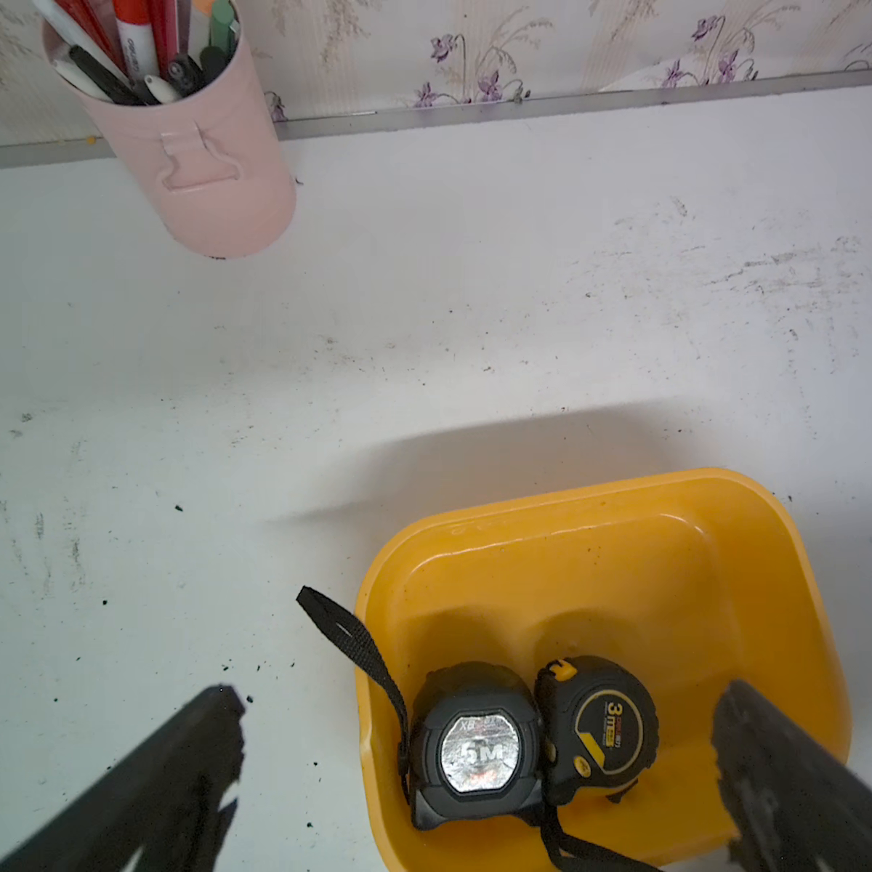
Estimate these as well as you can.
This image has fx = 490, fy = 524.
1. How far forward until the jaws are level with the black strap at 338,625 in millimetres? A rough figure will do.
about 103mm
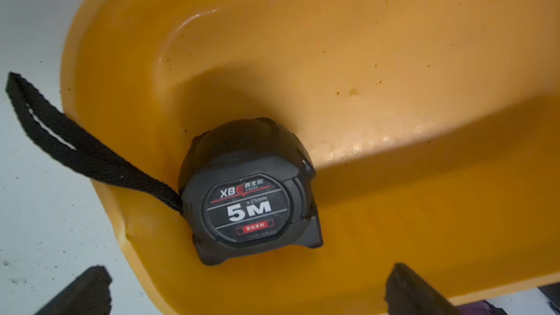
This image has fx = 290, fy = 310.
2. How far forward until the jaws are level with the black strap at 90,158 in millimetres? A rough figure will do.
about 27mm
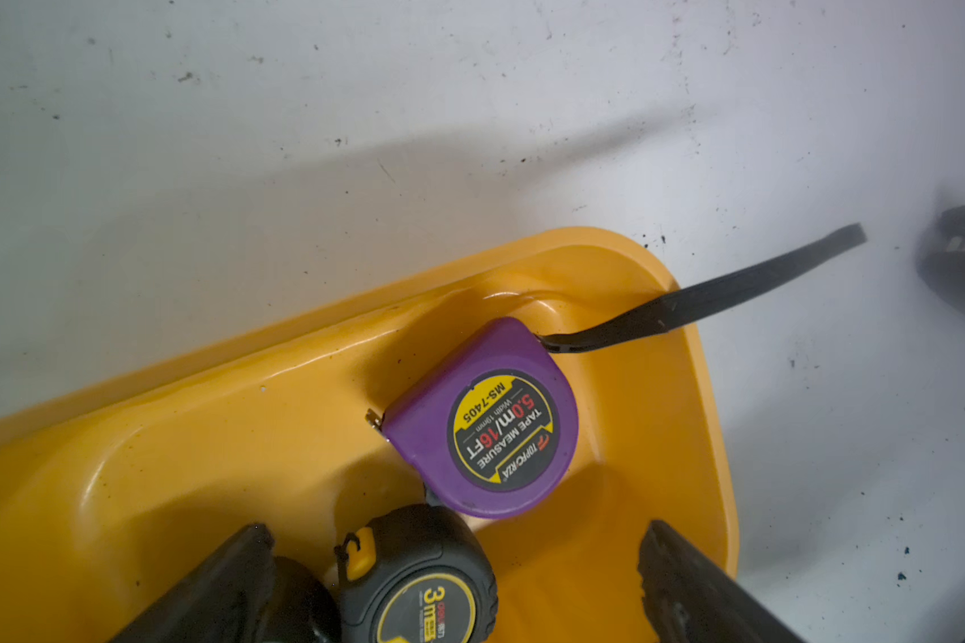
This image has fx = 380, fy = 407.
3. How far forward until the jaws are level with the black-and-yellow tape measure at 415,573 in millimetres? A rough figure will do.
about 25mm
